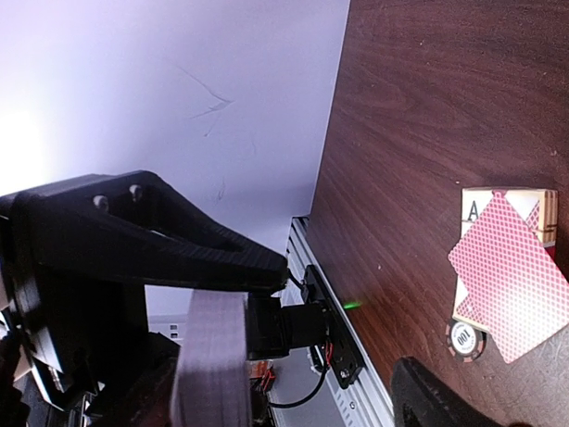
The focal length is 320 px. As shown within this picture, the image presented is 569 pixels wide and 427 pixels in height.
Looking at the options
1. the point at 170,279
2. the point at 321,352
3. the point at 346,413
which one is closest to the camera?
the point at 170,279

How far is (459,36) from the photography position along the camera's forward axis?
0.20m

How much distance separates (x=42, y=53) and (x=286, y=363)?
746 mm

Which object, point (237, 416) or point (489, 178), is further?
point (489, 178)

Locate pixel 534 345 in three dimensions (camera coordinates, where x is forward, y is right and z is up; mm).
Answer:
(127, 140, -75)

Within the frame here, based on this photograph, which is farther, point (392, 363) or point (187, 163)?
point (187, 163)

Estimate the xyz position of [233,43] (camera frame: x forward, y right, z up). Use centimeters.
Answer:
(40.2, -7.4, 24.3)

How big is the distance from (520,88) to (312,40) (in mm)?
334

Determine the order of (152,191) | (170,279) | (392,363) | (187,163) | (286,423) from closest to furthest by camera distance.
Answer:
(170,279) < (152,191) < (392,363) < (187,163) < (286,423)

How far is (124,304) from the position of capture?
5.17 inches

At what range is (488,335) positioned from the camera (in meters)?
0.18

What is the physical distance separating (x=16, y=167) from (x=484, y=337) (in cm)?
69.1

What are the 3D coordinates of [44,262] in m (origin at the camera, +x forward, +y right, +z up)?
(0.076, -0.073, -0.015)

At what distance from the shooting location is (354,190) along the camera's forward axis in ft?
1.24

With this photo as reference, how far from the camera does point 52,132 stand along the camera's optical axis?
40.9cm

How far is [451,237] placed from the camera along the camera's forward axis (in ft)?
0.73

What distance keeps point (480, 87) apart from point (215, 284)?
220mm

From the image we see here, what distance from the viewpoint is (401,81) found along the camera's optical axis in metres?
0.28

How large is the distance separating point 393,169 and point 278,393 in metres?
0.65

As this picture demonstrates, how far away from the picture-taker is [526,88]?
0.15 meters

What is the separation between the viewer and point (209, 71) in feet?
1.38

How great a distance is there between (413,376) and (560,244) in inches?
5.53

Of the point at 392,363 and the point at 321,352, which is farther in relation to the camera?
the point at 321,352
